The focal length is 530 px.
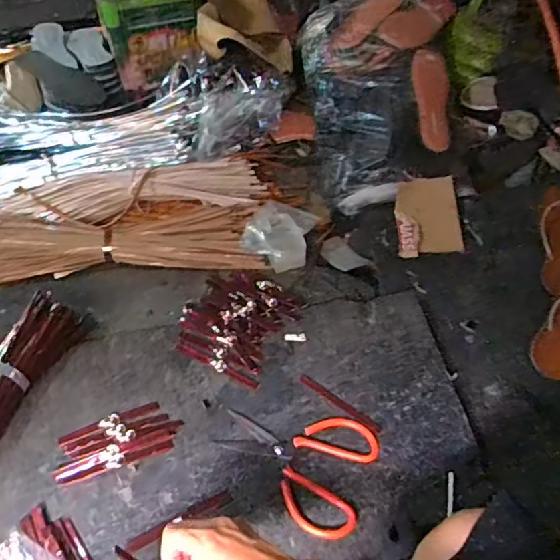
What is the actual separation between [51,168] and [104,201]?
17.9cm

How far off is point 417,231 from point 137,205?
0.522 metres

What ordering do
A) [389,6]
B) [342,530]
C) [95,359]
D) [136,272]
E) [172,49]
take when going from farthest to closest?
1. [172,49]
2. [389,6]
3. [136,272]
4. [95,359]
5. [342,530]

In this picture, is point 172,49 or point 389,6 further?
point 172,49

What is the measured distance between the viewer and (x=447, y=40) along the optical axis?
3.832 ft

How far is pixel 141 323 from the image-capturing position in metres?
0.850

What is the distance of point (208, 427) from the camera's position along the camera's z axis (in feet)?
2.444

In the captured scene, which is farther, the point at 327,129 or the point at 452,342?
the point at 327,129

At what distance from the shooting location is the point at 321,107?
1103 millimetres

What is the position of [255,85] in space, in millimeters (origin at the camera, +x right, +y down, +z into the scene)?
(-48, -387, 1060)

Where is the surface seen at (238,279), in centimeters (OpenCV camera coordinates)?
(-7.0, -0.1, 91.4)

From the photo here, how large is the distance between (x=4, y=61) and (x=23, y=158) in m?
0.428

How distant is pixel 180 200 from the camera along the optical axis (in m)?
1.022

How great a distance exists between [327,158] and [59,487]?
76.4 centimetres

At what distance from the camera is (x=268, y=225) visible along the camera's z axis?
0.961m

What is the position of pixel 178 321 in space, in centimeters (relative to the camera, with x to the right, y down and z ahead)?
(-15.8, 6.5, 83.5)

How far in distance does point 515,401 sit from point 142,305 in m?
0.610

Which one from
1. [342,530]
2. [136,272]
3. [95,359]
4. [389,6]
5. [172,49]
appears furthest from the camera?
[172,49]

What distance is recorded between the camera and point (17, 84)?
51.80 inches

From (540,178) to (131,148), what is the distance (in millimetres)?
838

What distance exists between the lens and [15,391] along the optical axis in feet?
2.454

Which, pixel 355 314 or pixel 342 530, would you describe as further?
pixel 355 314

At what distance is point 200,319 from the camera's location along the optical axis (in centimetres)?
84.1
